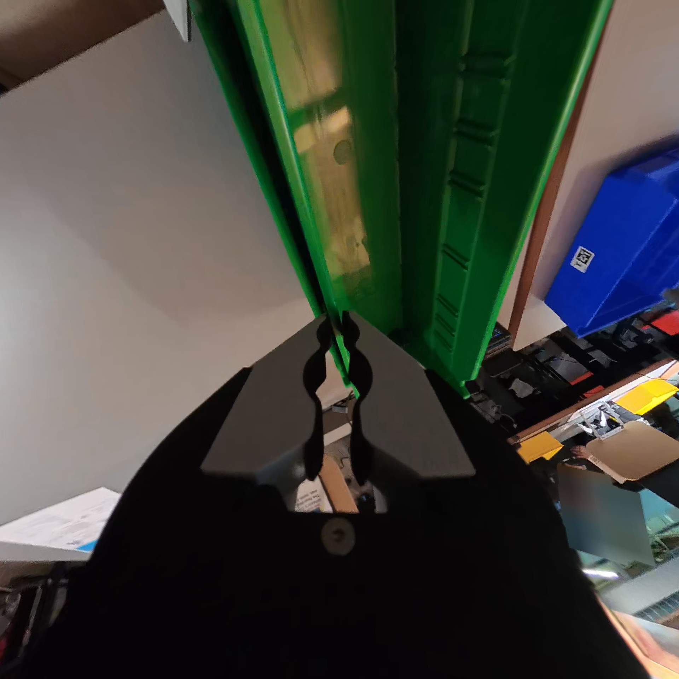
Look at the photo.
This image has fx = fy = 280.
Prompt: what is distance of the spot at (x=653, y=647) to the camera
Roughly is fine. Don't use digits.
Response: three hundred eighty-one centimetres

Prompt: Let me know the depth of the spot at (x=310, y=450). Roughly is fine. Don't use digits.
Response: seven centimetres

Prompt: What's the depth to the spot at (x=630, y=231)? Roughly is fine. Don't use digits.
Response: forty-two centimetres

